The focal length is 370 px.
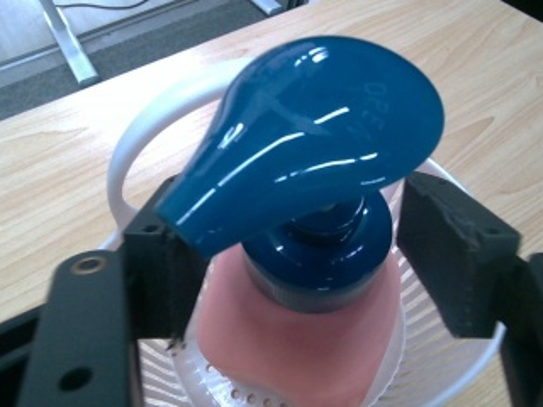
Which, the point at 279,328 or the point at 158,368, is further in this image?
the point at 158,368

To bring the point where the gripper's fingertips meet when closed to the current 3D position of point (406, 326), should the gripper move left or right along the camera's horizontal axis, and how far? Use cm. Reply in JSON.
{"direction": "right", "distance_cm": 5.6}

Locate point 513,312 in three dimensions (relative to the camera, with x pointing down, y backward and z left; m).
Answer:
(0.021, -0.070, -0.047)

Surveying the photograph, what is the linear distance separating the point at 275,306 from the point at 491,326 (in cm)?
4.7

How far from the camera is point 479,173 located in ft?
0.842

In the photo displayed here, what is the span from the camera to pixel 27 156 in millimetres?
274

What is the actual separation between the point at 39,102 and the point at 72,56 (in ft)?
0.671

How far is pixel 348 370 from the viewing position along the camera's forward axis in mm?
103

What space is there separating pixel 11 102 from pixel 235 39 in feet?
4.041

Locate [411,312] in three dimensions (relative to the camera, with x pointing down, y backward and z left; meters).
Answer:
(0.057, -0.188, -0.072)

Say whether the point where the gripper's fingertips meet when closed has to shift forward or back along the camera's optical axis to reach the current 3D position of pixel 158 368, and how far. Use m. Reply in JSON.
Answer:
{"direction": "forward", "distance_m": 0.080}

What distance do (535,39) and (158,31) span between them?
1397mm

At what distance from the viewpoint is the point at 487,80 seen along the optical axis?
12.22 inches

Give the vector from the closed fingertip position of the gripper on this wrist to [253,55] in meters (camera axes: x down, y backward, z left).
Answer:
(-0.137, -0.224, 0.029)

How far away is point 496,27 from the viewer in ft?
1.153

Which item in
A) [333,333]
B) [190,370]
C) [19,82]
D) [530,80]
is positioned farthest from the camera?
[19,82]

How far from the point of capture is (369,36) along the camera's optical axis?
348mm

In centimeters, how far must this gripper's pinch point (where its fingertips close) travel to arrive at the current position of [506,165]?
21.9

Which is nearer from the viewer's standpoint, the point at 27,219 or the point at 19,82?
the point at 27,219

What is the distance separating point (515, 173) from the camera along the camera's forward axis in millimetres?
256

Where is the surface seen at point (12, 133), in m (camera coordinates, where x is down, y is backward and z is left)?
(-0.054, -0.288, 0.199)

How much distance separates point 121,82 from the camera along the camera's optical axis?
0.318m

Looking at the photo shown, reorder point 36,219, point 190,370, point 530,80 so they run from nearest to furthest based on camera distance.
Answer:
point 190,370 → point 36,219 → point 530,80

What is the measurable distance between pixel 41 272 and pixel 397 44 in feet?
1.112

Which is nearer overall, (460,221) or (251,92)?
(251,92)

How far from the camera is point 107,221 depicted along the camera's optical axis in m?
0.243

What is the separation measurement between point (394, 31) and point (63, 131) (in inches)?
12.09
